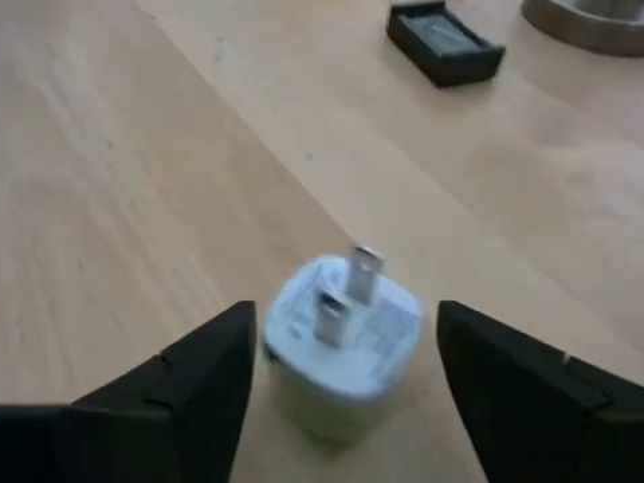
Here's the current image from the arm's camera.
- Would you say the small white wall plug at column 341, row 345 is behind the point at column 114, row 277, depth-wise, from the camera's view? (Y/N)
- N.
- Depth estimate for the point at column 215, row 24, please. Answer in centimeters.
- Approximately 25.4 centimeters.
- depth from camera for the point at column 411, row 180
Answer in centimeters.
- Close to 17.2 centimeters.
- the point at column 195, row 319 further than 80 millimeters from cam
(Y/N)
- Y.
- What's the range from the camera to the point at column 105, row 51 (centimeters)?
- Looks like 22.8 centimeters.
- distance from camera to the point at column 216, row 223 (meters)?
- Approximately 0.152 meters.
